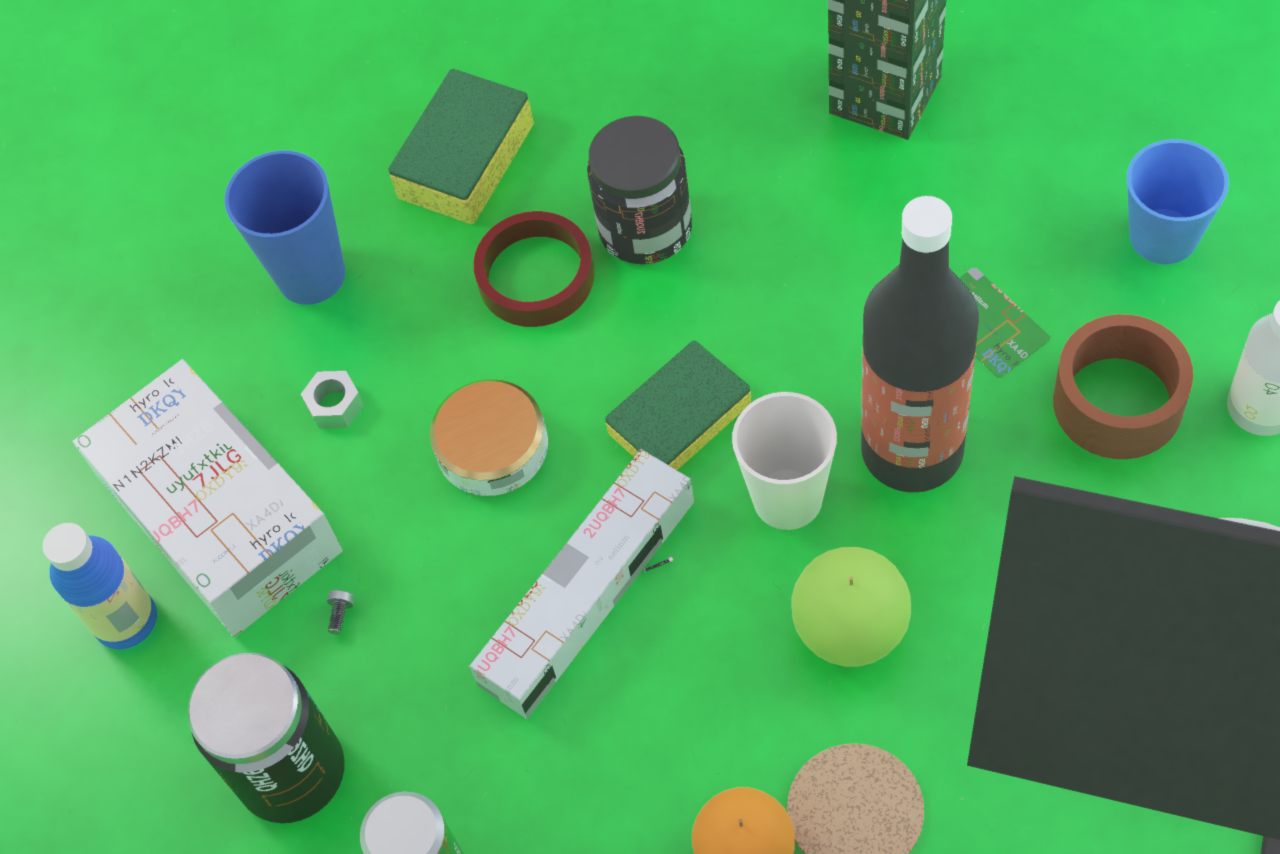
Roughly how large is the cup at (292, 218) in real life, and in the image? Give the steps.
Actual span ≈ 12.3 cm
Edge pixels: (252, 159), (340, 286)
Apparent span = √((340 - 252)² + (286 - 159)²) = 155 px
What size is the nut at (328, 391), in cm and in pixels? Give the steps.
Actual span ≈ 4.9 cm
Edge pixels: (317, 372), (347, 426)
Apparent span = √((347 - 317)² + (426 - 372)²) = 62 px
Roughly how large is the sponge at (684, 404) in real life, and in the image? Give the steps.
Actual span ≈ 9.9 cm
Edge pixels: (630, 453), (726, 367)
Apparent span = √((726 - 630)² + (453 - 367)²) = 129 px
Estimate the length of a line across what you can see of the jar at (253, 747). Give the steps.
Actual span ≈ 7.6 cm
Edge pixels: (220, 776), (312, 699)
Apparent span = √((312 - 220)² + (776 - 699)²) = 120 px
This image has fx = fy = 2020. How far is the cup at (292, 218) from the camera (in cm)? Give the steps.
Distance = focal length · actual span / apparent span = 2020 · 12.3 / 155 = 160.3 cm
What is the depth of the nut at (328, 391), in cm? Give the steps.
Distance = focal length · actual span / apparent span = 2020 · 4.9 / 62 = 159.6 cm
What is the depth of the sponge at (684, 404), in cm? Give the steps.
Distance = focal length · actual span / apparent span = 2020 · 9.9 / 129 = 155.0 cm
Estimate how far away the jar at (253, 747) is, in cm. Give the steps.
Distance = focal length · actual span / apparent span = 2020 · 7.6 / 120 = 127.9 cm
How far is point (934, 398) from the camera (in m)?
1.36
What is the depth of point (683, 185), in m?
1.54
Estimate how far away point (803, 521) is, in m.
1.46
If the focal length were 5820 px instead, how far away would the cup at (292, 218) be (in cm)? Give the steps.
Distance = focal length · actual span / apparent span = 5820 · 12.3 / 155 = 461.8 cm
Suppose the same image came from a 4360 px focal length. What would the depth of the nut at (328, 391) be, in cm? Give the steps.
Distance = focal length · actual span / apparent span = 4360 · 4.9 / 62 = 344.6 cm
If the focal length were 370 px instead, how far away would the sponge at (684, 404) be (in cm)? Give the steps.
Distance = focal length · actual span / apparent span = 370 · 9.9 / 129 = 28.4 cm
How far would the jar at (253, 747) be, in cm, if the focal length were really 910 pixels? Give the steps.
Distance = focal length · actual span / apparent span = 910 · 7.6 / 120 = 57.6 cm
